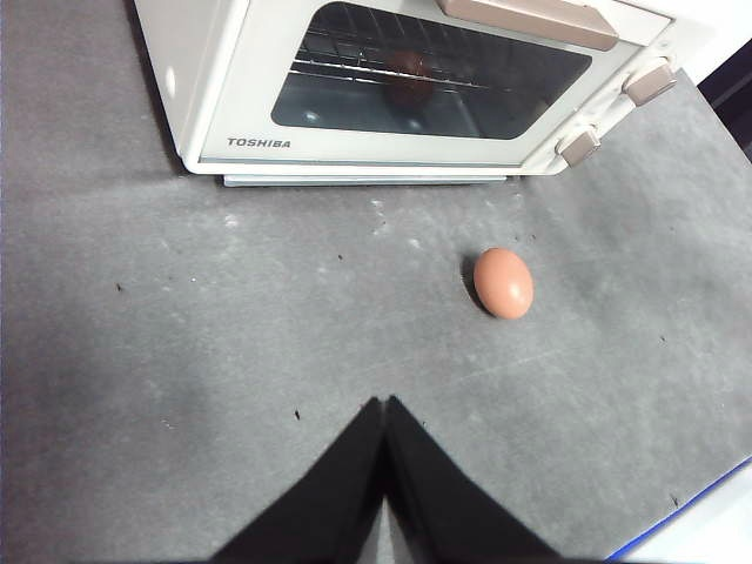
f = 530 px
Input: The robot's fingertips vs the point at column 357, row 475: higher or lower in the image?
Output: Higher
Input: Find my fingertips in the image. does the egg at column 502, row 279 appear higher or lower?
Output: Higher
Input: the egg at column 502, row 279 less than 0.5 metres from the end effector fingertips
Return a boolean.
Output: True
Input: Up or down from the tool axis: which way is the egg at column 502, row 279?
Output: Down
